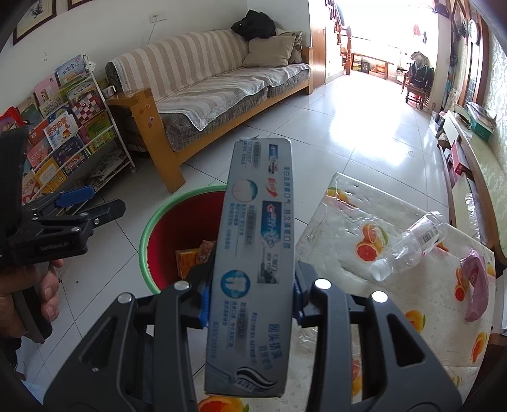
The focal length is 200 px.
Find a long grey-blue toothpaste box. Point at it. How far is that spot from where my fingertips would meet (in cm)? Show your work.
Where the fingertips would meet: pixel (253, 252), depth ≈ 12.9 cm
Long grey-blue toothpaste box: pixel (250, 306), depth ≈ 7.6 cm
Forward = object depth − fingertip depth = 7.6 − 12.9 = -5.3 cm
Right of the fingertips ≈ -0.2 cm
Down from the fingertips ≈ 1.1 cm
Total distance = √(forward² + right² + down²) = √((-5.3)² + (-0.2)² + 1.1²) = 5.4 cm
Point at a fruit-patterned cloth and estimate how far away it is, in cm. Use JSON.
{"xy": [356, 221], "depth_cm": 31.2}
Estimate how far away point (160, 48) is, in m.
0.99
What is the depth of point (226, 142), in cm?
134.7
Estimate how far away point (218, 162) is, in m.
1.19
